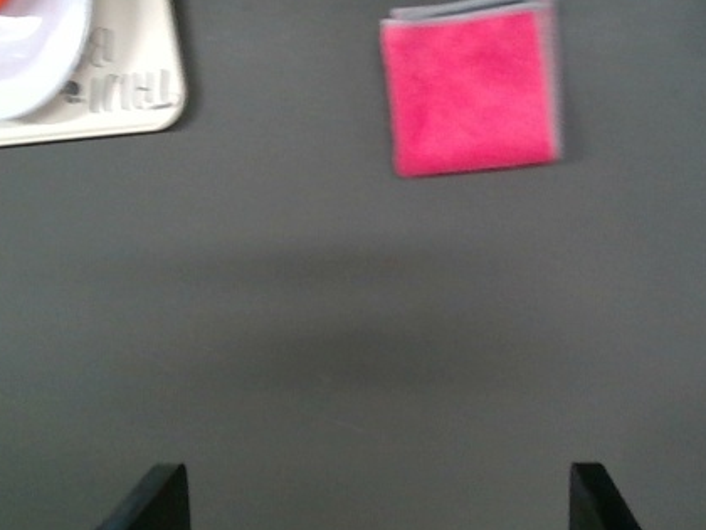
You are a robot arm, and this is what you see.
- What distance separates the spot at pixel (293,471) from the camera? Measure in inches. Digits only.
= 24
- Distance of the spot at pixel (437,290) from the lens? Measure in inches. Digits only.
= 21
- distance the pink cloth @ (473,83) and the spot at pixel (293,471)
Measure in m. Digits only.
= 0.38
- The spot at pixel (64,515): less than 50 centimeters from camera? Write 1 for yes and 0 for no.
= 0
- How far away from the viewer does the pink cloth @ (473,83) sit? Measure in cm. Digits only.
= 46
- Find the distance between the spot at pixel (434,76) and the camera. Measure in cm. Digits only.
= 47
